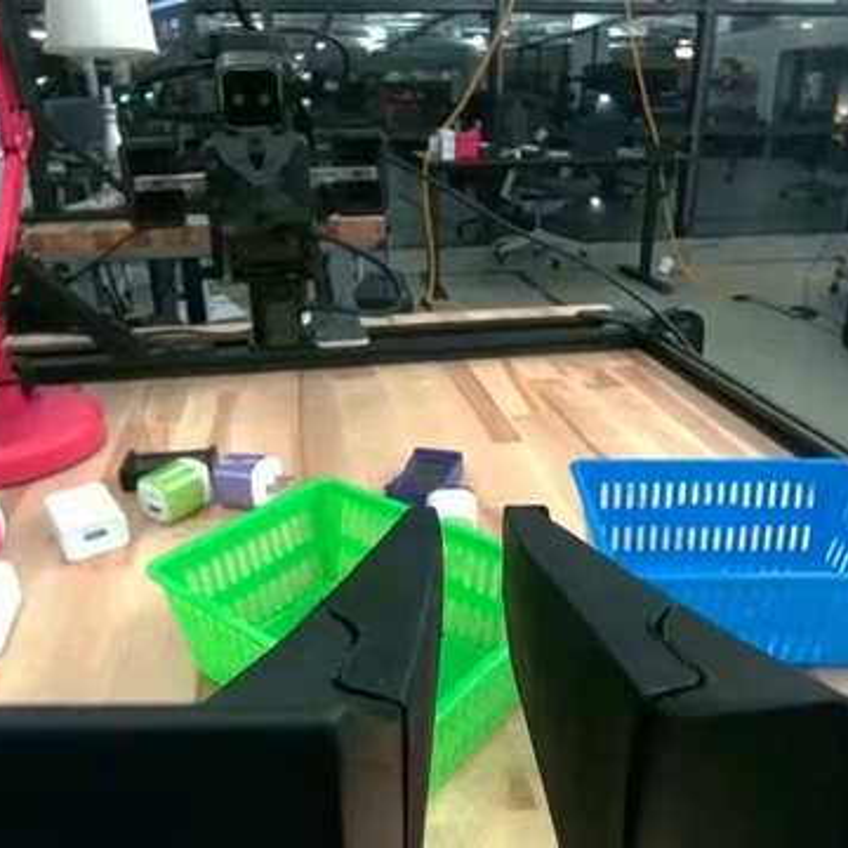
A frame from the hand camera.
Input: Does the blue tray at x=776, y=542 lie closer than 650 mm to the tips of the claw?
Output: Yes.
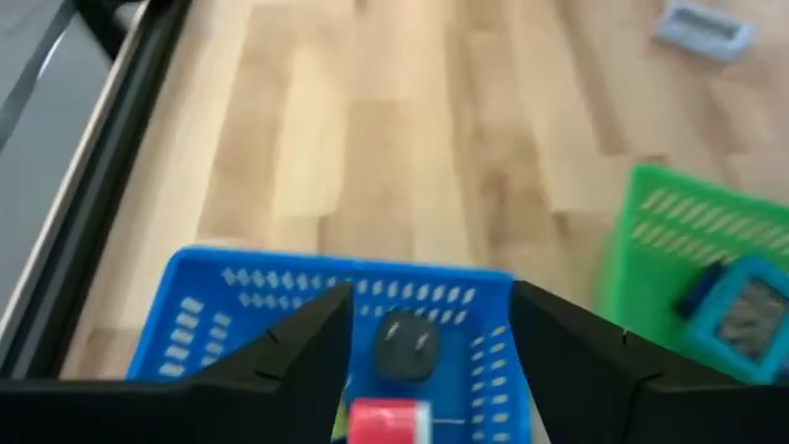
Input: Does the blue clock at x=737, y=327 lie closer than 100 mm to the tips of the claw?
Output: No.
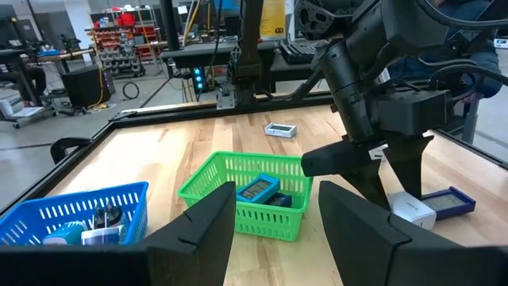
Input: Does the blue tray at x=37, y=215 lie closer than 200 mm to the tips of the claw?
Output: No.
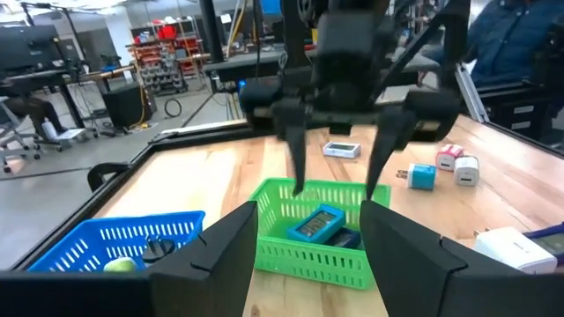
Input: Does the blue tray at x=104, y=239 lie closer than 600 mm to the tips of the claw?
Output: Yes.
